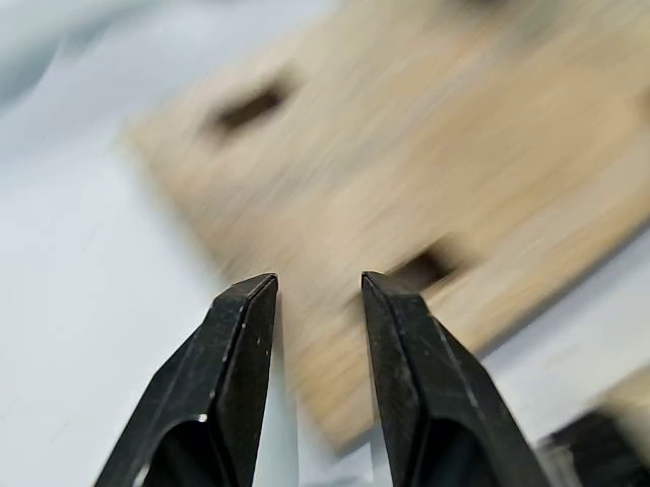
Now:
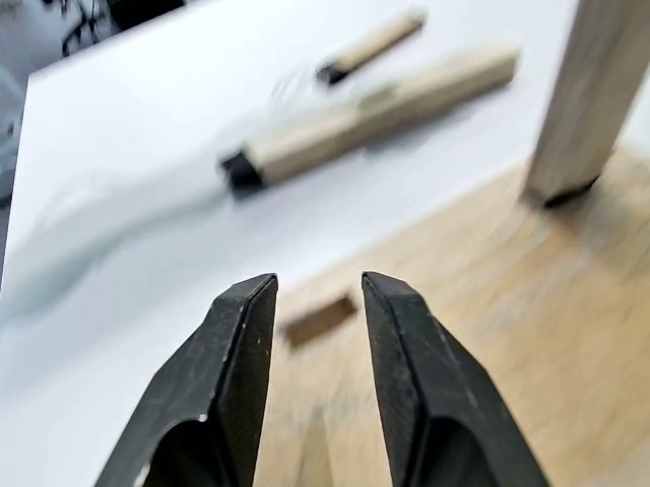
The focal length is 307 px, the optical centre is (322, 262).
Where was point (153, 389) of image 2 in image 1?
on the gripper
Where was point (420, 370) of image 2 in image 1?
on the gripper
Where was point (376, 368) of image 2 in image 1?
on the gripper
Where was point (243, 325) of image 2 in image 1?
on the gripper
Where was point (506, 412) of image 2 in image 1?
on the gripper
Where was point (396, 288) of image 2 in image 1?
on the gripper
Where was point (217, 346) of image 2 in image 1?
on the gripper
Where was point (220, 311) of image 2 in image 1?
on the gripper
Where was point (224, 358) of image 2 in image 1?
on the gripper
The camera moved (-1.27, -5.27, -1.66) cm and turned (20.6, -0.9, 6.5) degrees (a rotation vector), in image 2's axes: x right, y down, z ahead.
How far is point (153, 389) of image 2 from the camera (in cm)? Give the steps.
Match in image 1: it moves with the camera, so can't triangulate
Estimated depth: about 5.8 cm
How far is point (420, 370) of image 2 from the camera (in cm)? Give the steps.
Match in image 1: it moves with the camera, so can't triangulate
Estimated depth: about 5.8 cm
